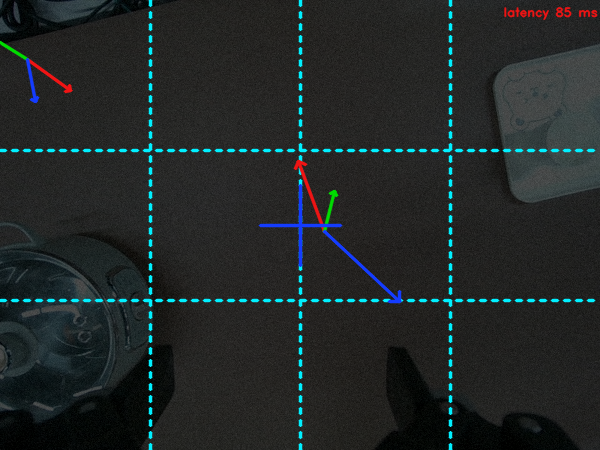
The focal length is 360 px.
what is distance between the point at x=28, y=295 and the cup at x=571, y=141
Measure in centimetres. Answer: 79 cm.
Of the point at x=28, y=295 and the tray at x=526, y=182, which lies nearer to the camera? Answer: The point at x=28, y=295.
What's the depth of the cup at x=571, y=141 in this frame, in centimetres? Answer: 52 cm.
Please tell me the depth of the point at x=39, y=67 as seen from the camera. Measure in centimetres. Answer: 57 cm.
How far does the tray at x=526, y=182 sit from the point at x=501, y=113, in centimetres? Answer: 12 cm.
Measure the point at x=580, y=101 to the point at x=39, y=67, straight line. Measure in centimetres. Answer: 86 cm.
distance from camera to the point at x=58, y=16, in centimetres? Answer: 57 cm.
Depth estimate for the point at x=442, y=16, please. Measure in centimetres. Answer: 57 cm.
